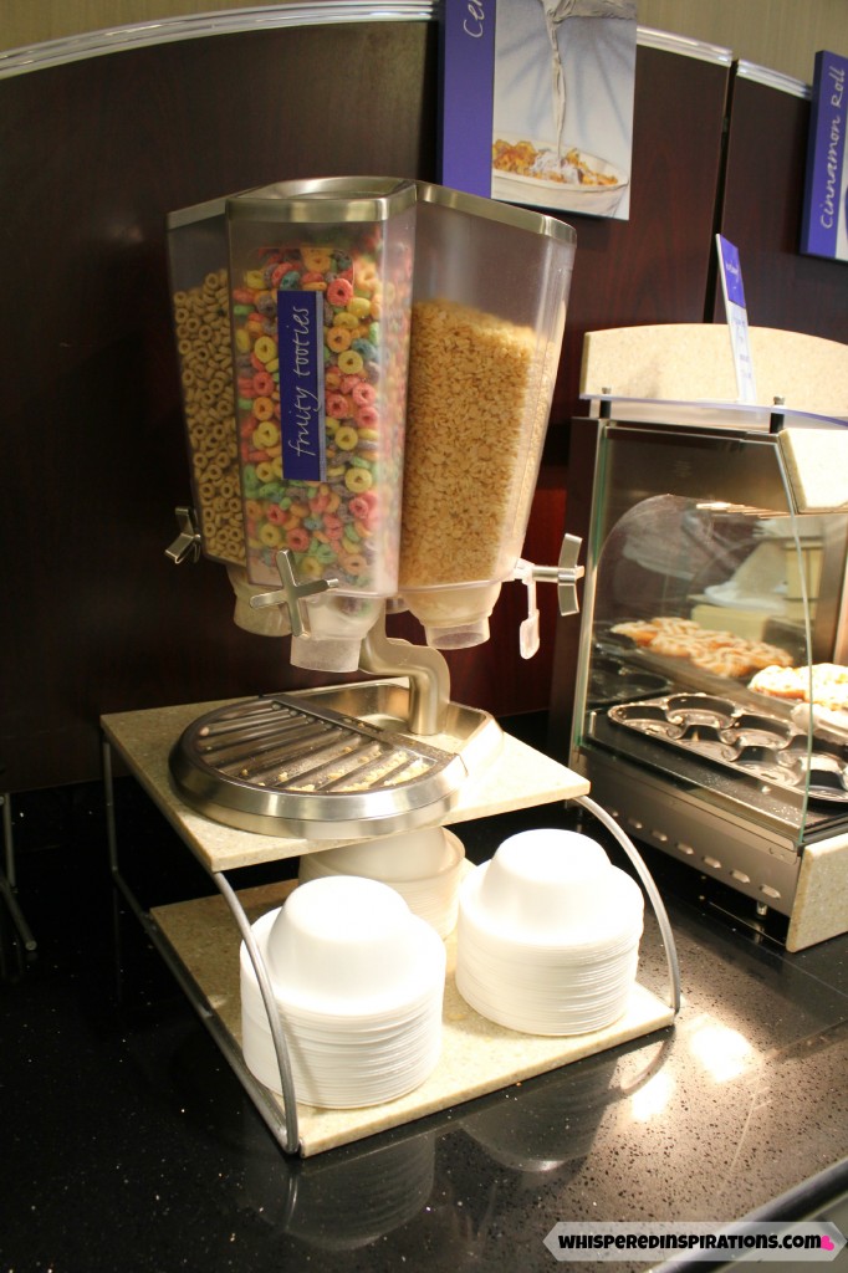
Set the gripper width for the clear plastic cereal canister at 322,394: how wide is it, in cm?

I'd put it at 12.3 centimetres.

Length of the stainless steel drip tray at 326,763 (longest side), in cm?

I make the stainless steel drip tray at 326,763 about 27.0 centimetres.

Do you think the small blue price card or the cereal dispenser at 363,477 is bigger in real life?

Going with the cereal dispenser.

